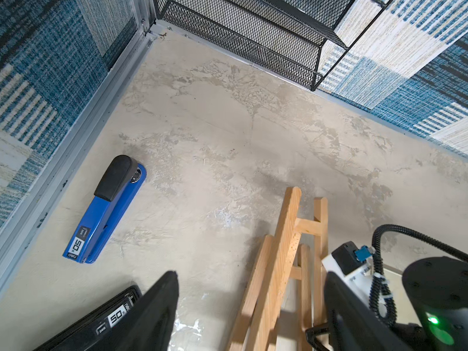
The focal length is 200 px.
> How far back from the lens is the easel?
Close to 24.2cm.
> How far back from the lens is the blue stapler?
Close to 28.1cm.
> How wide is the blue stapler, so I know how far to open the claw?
Something like 5.0cm.
